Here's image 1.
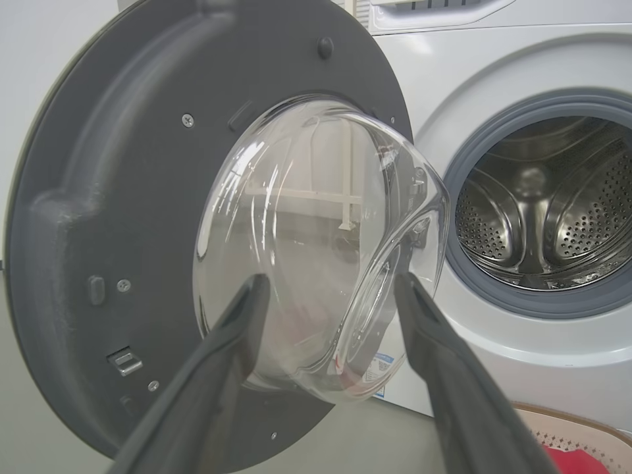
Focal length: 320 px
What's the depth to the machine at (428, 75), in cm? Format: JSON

{"estimate_cm": 47.9}

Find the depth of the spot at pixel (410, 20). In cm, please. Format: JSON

{"estimate_cm": 47.5}

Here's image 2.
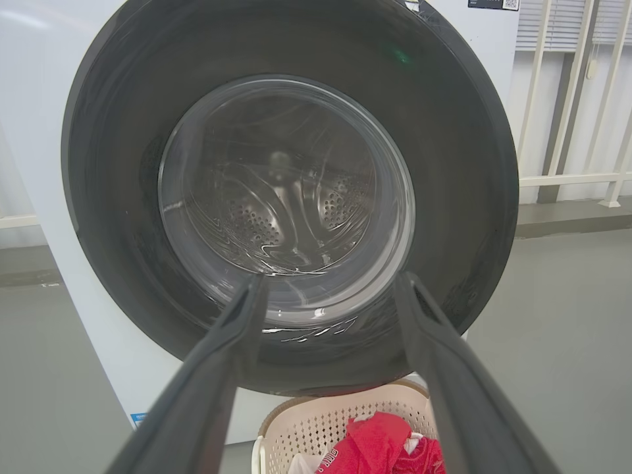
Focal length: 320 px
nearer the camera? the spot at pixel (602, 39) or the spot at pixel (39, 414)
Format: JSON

{"estimate": "spot at pixel (39, 414)"}

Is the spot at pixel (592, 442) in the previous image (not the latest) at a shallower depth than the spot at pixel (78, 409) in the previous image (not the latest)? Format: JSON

{"estimate": false}

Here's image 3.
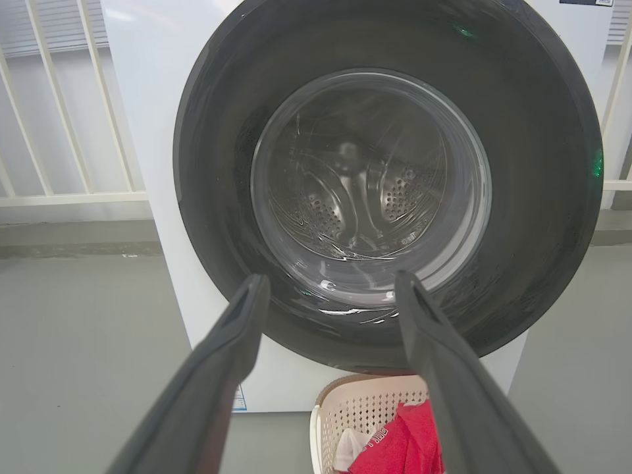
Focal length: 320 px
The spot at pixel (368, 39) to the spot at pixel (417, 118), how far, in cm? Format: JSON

{"estimate_cm": 12.2}

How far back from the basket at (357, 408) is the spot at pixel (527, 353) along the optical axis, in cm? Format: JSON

{"estimate_cm": 20.8}

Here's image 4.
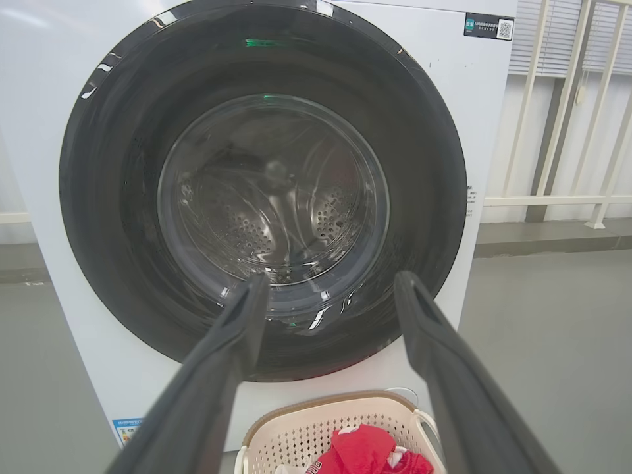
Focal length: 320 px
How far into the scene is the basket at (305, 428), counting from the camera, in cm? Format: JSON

{"estimate_cm": 55.6}

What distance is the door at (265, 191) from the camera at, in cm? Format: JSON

{"estimate_cm": 47.6}

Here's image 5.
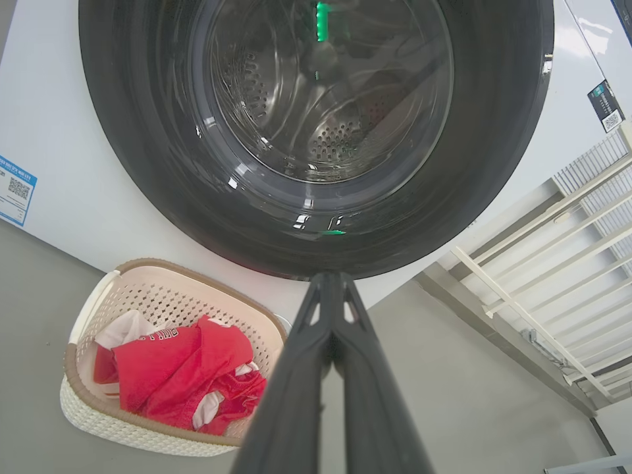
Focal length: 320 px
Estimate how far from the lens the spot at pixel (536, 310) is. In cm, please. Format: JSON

{"estimate_cm": 168.0}

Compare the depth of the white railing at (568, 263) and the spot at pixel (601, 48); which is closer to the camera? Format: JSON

{"estimate": "spot at pixel (601, 48)"}

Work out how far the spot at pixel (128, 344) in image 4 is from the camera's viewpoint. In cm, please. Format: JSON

{"estimate_cm": 48.2}

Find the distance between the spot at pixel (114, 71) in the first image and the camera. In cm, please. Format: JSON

{"estimate_cm": 18.3}

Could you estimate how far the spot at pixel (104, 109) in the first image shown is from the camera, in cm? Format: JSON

{"estimate_cm": 18.2}

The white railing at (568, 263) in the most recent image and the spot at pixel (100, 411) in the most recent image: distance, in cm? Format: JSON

{"estimate_cm": 185.8}

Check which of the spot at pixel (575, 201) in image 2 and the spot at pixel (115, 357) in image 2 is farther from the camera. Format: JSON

{"estimate": "spot at pixel (575, 201) in image 2"}

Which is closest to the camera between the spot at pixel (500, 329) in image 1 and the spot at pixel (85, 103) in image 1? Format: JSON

{"estimate": "spot at pixel (85, 103) in image 1"}

